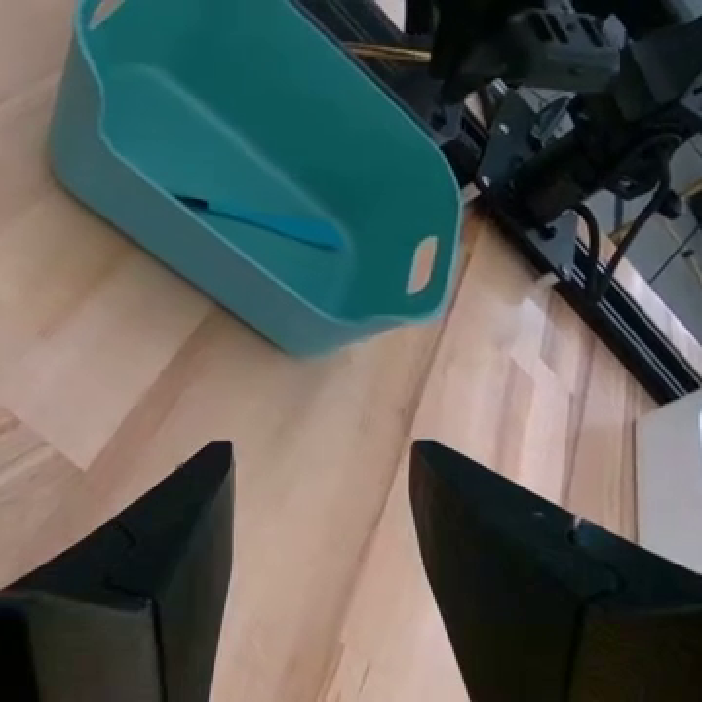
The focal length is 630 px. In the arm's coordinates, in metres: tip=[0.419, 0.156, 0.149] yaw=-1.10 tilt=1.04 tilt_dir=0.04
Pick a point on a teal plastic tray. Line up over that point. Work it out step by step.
Teal plastic tray: pixel (223, 110)
Spot straight below the gripper: (38, 598)
Gap right in the image ≈ 0.052 m
Gap up in the image ≈ 0.285 m
Image right, in the arm's axes = (cos(yaw), sin(yaw)) = (cos(-1.10), sin(-1.10)) = (0.454, -0.891)
Image up, in the arm's axes = (-sin(yaw), cos(yaw)) = (0.891, 0.454)
Move = gap right * image right + gap up * image up = 0.052 * (0.454, -0.891) + 0.285 * (0.891, 0.454) = (0.278, 0.083) m
Goal = tip + move = (0.419, 0.156) + (0.278, 0.083) = (0.697, 0.239) m
Length of the move = sqrt(0.278^2 + 0.083^2) = 0.290 m
Already lined up (within 0.02 m)? 0.290 >= 0.02, so no
